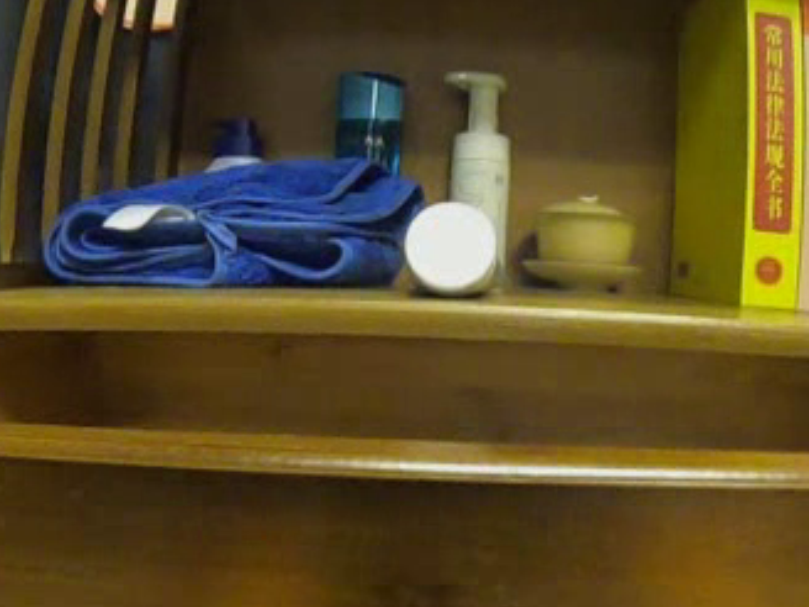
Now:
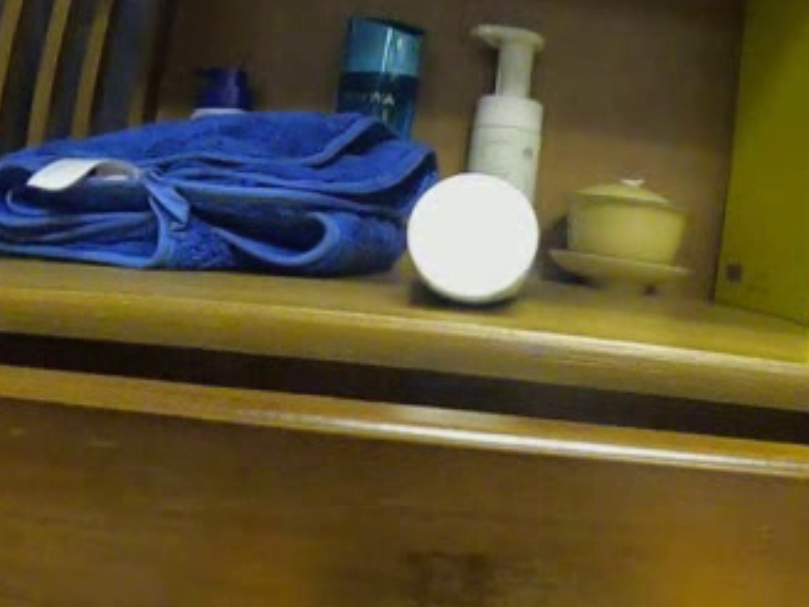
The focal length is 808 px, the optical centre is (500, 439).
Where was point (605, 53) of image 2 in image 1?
[559, 87]
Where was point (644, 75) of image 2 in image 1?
[593, 104]
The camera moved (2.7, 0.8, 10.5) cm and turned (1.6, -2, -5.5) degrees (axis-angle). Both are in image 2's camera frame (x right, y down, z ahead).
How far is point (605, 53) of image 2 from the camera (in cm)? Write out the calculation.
In image 1: (559, 87)
Lens distortion: too large to triangulate
Estimated depth ≈ 54.5 cm
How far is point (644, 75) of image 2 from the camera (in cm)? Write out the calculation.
In image 1: (593, 104)
Lens distortion: too large to triangulate
Estimated depth ≈ 55.0 cm
